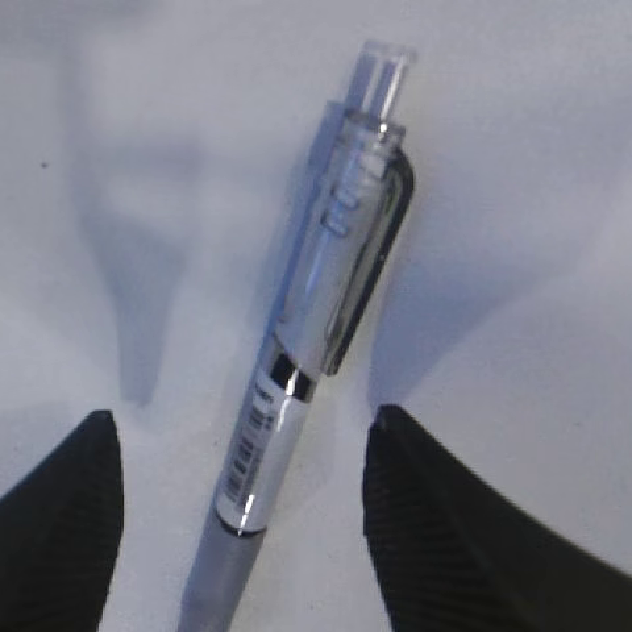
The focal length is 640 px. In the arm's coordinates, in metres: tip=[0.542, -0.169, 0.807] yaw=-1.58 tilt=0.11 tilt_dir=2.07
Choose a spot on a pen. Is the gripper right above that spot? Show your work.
Pen: pixel (364, 187)
Spot straight below the gripper: (239, 415)
Gap right in the image ≈ 0.020 m
Gap up in the image ≈ 0.044 m
Image right, in the arm's axes = (cos(yaw), sin(yaw)) = (cos(-1.58), sin(-1.58)) = (-0.009, -1.000)
Image up, in the arm's axes = (-sin(yaw), cos(yaw)) = (1.000, -0.009)
Move = gap right × image right + gap up × image up = 0.020 × (-0.009, -1.000) + 0.044 × (1.000, -0.009) = (0.044, -0.020) m
New position = tip + move = (0.542, -0.169) + (0.044, -0.020) = (0.586, -0.189) m
Length of the move = √(0.044² + (-0.020)²) = 0.048 m
Lined up (within 0.02 m)? 0.048 ≥ 0.02, so no
